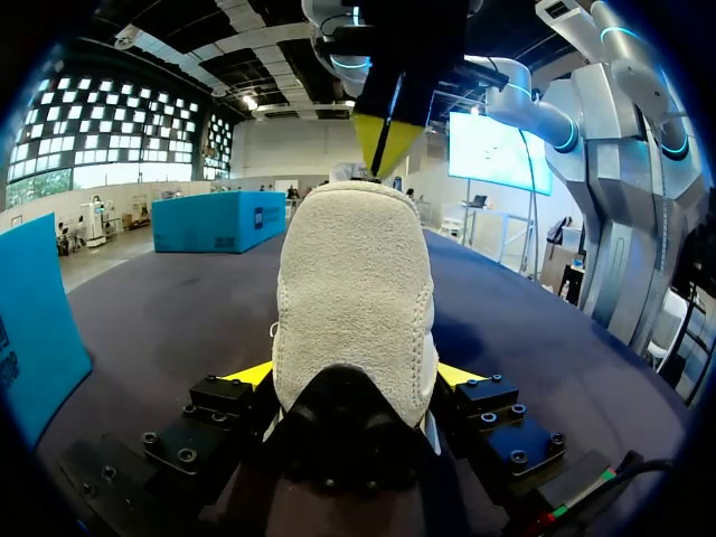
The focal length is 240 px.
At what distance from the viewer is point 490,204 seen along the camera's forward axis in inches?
137.64

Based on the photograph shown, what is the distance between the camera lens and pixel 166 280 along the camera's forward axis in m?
0.305

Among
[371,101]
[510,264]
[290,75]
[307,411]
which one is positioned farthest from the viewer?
[290,75]

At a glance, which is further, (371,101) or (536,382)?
(536,382)

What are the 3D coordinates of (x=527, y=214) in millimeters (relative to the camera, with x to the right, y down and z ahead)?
(2566, -896, 2774)

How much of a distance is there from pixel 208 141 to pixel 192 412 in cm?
780.6

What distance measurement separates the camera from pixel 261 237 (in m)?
0.594

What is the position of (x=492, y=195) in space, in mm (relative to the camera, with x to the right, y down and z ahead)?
(2389, -1377, 3465)

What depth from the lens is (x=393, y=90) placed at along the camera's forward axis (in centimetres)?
10.8

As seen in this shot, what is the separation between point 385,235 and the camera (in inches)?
3.41

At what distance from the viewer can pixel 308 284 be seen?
84 millimetres

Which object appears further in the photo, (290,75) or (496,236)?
(290,75)

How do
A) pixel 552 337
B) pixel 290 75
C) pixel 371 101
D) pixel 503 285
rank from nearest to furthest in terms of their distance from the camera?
pixel 371 101, pixel 552 337, pixel 503 285, pixel 290 75

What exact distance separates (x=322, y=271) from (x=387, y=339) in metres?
0.033

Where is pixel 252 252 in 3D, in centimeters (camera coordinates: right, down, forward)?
(-23.5, -5.0, 50.1)

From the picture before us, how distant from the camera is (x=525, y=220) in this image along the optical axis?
2.674 metres

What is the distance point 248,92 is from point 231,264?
7190mm

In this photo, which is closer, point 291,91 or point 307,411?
point 307,411

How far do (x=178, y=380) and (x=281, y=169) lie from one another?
749.5cm

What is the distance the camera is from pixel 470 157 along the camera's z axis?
171.3 centimetres

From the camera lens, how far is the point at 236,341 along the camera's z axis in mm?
190

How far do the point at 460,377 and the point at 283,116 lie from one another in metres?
8.168

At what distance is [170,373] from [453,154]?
2.223 metres
